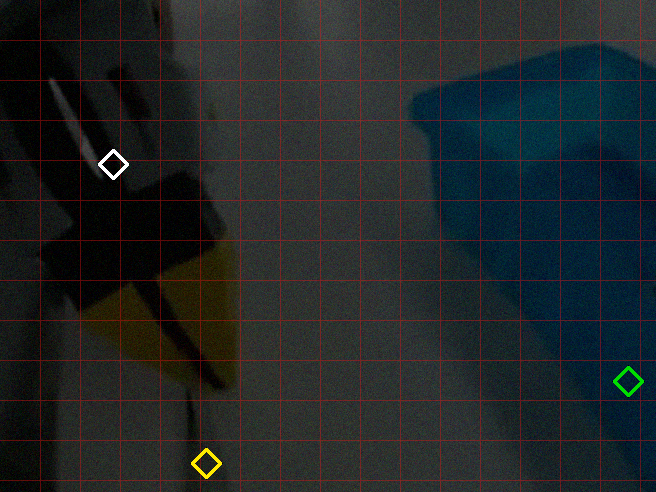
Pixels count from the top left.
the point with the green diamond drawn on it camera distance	11.7 cm
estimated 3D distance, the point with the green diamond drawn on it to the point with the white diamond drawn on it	15.5 cm
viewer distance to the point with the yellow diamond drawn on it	14.3 cm
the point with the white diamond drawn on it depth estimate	12.4 cm
